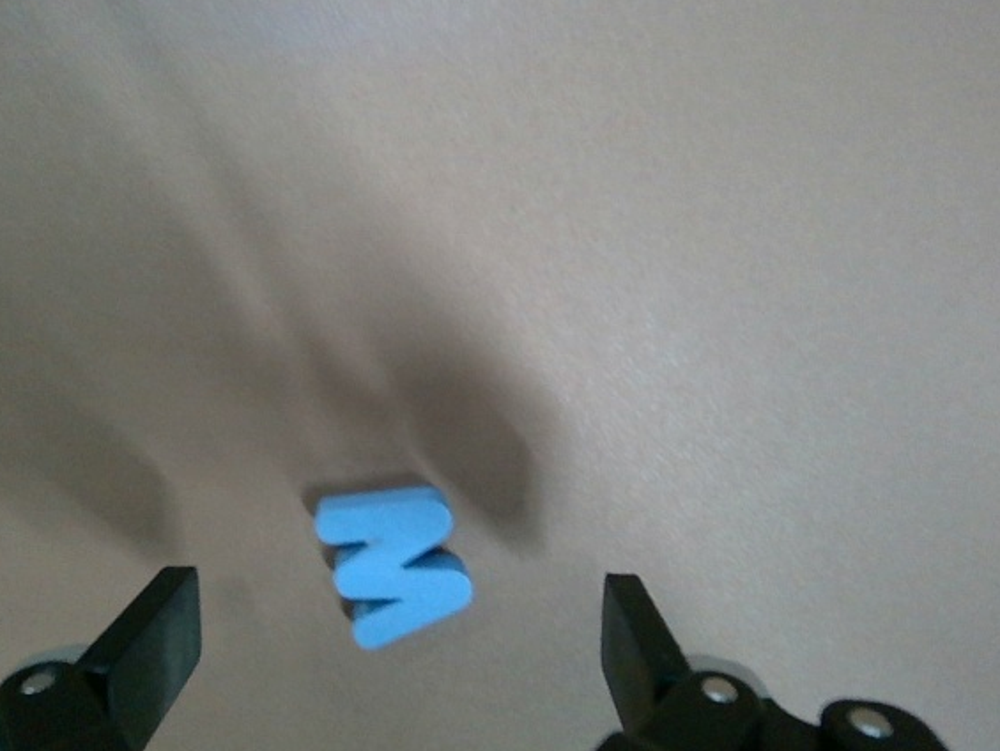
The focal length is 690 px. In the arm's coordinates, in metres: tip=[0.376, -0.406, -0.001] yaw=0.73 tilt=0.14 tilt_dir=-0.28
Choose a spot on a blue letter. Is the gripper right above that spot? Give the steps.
Blue letter: pixel (402, 583)
Where the gripper would land: (403, 607)
Offset right in the picture ≈ 0.000 m
Offset up in the picture ≈ 0.007 m
Picture right, in the arm's axes = (cos(yaw), sin(yaw)) = (cos(0.73), sin(0.73)) = (0.745, 0.667)
Picture up, in the arm's axes = (-sin(yaw), cos(yaw)) = (-0.667, 0.745)
Move = offset right × picture right + offset up × picture up = 0.000 × (0.745, 0.667) + 0.007 × (-0.667, 0.745) = (-0.005, 0.005) m
Goal = tip + move = (0.376, -0.406) + (-0.005, 0.005) = (0.371, -0.401) m
Length of the move = √((-0.005)² + 0.005²) = 0.007 m
Lined up (within 0.02 m)? 0.007 < 0.02, so yes
